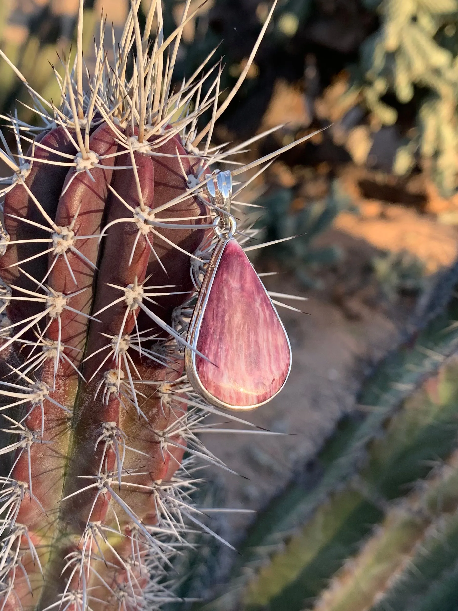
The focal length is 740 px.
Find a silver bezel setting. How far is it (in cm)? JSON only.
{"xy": [197, 331], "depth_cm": 16.0}
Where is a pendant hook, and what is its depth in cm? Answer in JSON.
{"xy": [221, 200], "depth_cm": 16.4}
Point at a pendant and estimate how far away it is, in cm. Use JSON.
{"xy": [234, 323], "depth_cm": 16.1}
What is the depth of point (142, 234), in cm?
16.1
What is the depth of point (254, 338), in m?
0.162
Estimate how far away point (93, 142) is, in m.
0.165
